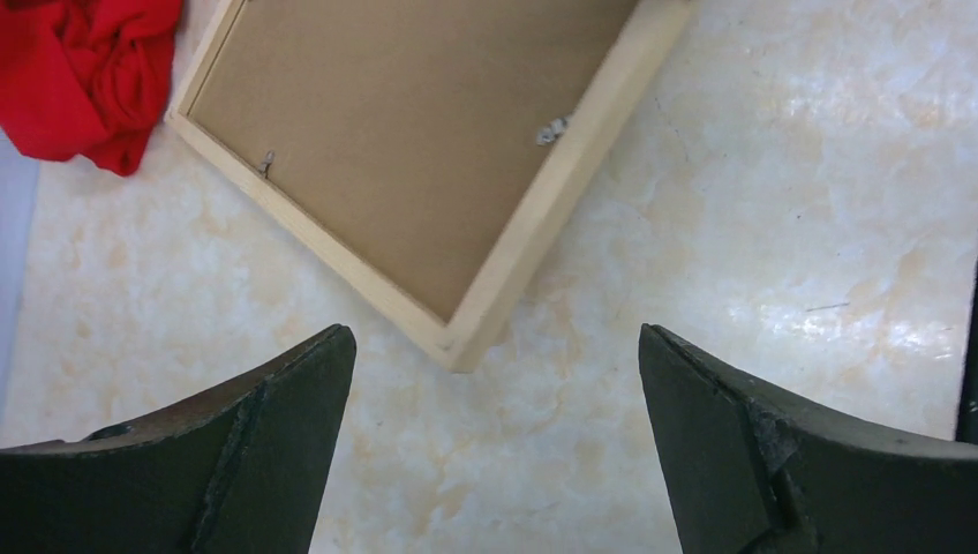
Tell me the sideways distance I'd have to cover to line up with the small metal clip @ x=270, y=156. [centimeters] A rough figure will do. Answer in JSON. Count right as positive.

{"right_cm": -16}

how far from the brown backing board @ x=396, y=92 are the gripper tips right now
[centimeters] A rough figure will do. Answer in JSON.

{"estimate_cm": 22}

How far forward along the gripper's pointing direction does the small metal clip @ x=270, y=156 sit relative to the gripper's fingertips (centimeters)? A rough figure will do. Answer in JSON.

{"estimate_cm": 21}

